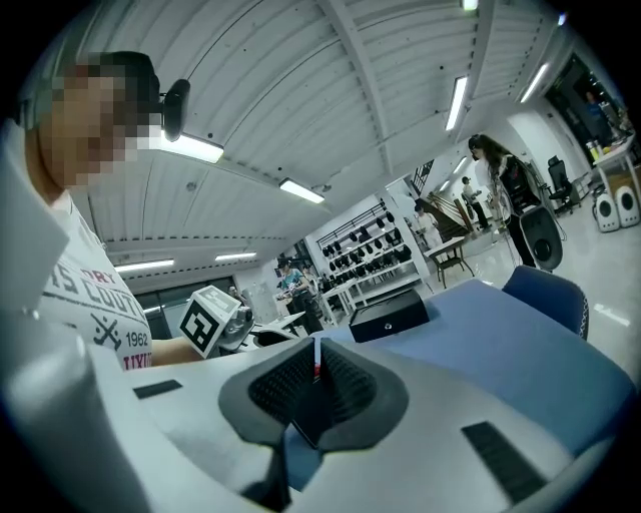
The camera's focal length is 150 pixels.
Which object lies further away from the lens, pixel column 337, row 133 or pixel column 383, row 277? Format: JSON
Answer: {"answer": "pixel column 383, row 277"}
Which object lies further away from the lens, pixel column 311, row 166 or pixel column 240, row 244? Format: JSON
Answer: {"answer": "pixel column 240, row 244"}
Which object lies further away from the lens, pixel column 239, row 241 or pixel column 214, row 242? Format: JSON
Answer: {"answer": "pixel column 239, row 241"}
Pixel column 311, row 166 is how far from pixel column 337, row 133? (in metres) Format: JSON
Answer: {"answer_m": 0.70}
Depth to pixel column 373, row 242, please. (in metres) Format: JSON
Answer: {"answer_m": 3.33}
